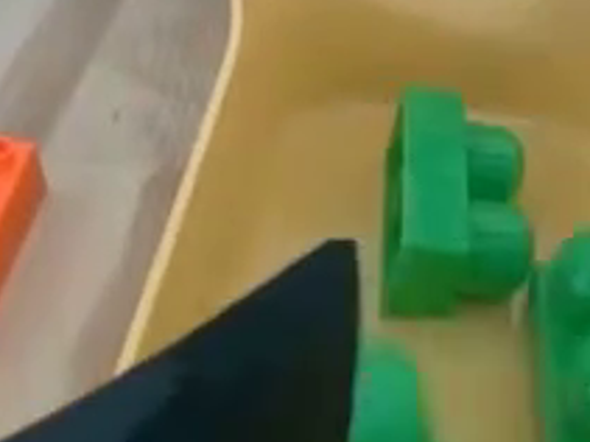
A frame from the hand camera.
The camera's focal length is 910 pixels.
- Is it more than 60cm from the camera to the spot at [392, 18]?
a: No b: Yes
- a
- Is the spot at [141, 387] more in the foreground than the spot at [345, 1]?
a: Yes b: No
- a
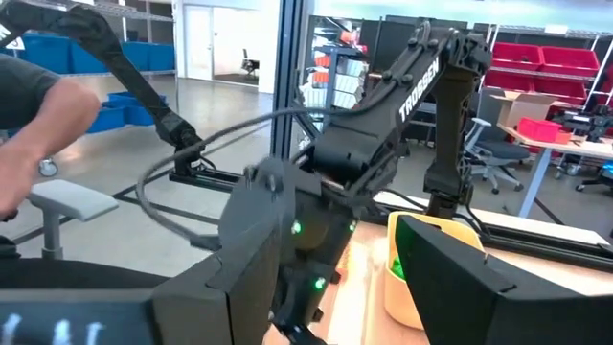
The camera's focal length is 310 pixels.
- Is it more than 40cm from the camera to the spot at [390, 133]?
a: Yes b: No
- b
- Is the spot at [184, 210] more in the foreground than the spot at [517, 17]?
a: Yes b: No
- a
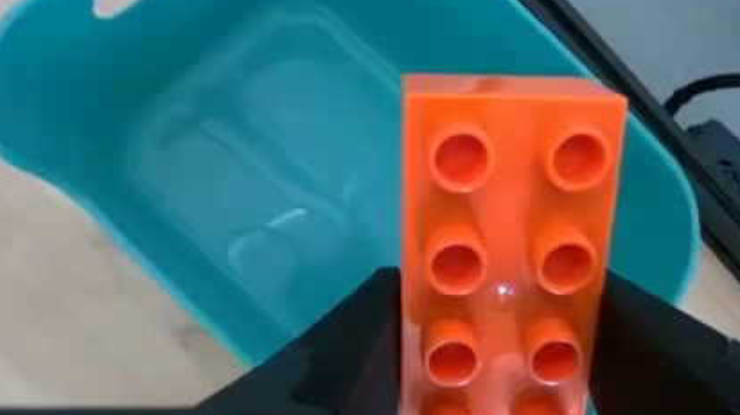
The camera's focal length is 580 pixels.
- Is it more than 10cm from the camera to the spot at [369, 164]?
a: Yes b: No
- a
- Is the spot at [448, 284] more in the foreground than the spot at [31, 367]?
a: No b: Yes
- b
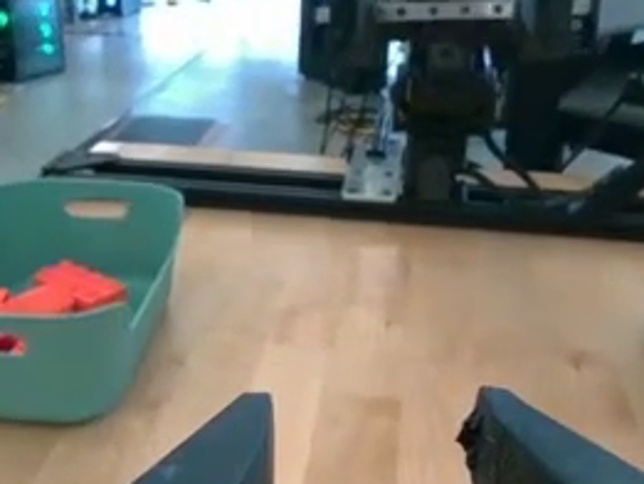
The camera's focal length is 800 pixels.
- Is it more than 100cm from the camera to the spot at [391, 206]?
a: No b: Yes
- a
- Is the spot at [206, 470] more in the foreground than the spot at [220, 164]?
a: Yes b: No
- a
